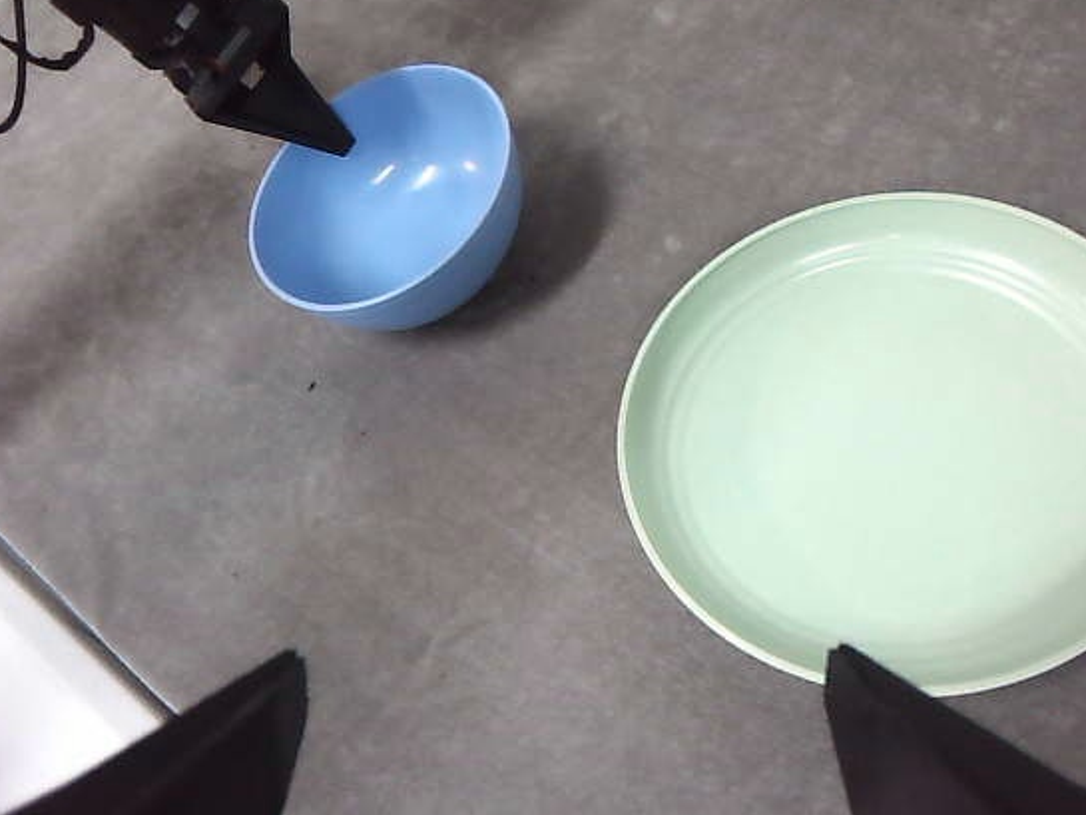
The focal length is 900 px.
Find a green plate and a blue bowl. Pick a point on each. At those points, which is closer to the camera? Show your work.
Green plate: at (901, 443), depth: about 34.4 cm
Blue bowl: at (379, 236), depth: about 46.2 cm
Depths: 34.4 < 46.2
Closer to the camera: green plate
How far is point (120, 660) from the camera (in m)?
0.417
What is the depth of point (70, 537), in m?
0.452
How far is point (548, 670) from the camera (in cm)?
35.2
